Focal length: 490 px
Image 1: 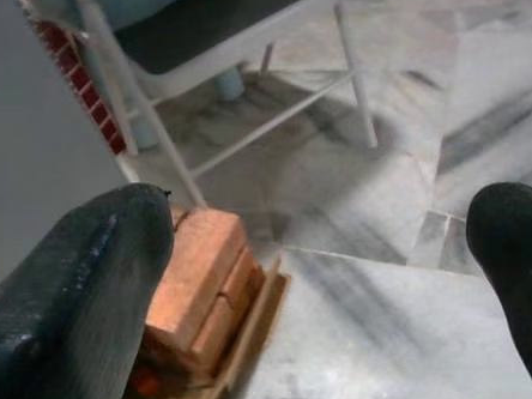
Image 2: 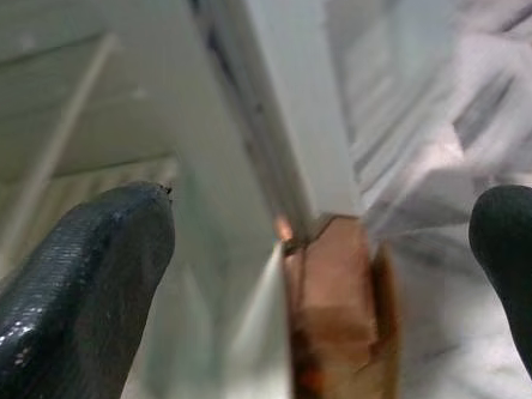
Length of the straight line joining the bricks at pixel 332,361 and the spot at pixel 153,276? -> 82.6 cm
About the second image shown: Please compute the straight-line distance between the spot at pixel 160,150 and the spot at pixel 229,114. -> 10.8 cm
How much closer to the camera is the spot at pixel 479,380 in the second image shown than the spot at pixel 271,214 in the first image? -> 21.0 cm
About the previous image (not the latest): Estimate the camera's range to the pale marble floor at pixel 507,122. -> 105.3 cm
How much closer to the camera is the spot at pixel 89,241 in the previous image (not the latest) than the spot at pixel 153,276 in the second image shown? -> 2.4 cm
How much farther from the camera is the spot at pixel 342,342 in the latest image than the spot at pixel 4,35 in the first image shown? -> 36.7 cm
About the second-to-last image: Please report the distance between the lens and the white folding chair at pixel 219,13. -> 79.6 cm
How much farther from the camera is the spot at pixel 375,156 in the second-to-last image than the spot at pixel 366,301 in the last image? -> 26.9 cm
